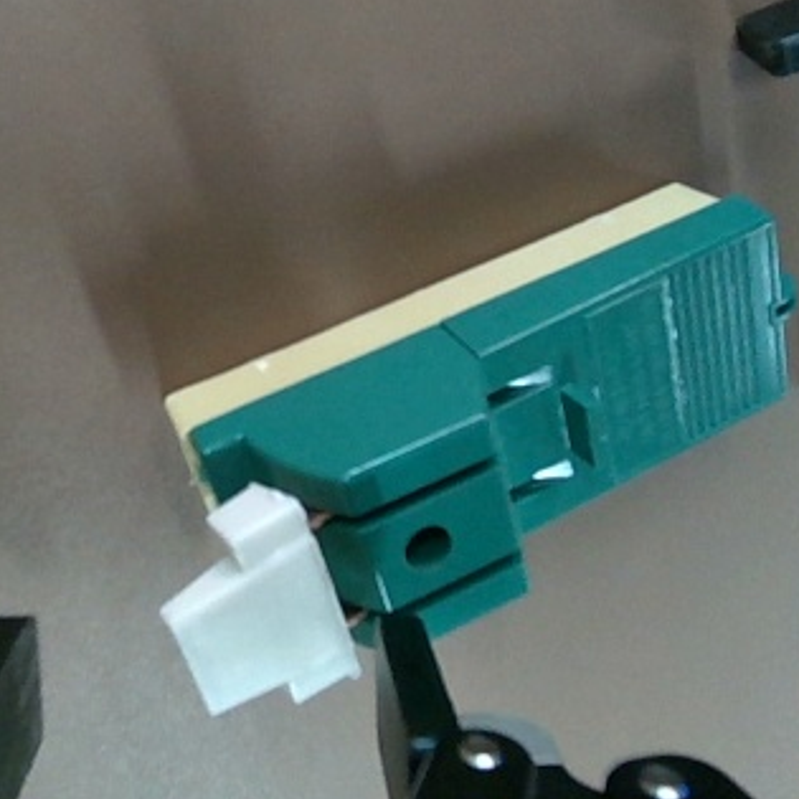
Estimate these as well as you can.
> In this picture, how far from the camera is the white block? Use centimeters. A rough figure will do.
15 centimeters.
